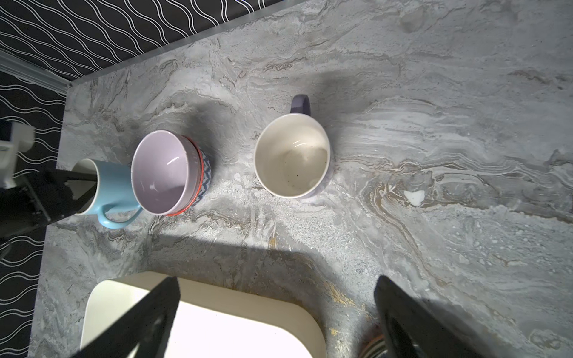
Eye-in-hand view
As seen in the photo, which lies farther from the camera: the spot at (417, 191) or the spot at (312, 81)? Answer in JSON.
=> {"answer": "spot at (312, 81)"}
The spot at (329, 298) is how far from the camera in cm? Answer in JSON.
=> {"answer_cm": 26.2}
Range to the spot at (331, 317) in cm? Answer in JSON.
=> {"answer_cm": 25.8}
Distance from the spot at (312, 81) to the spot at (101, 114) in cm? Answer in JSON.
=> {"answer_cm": 52.3}
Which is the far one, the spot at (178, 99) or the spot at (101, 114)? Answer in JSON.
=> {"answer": "spot at (101, 114)"}
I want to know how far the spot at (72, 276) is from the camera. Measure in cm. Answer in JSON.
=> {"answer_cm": 45.2}
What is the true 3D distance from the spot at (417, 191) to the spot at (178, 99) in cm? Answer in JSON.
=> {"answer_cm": 43.6}
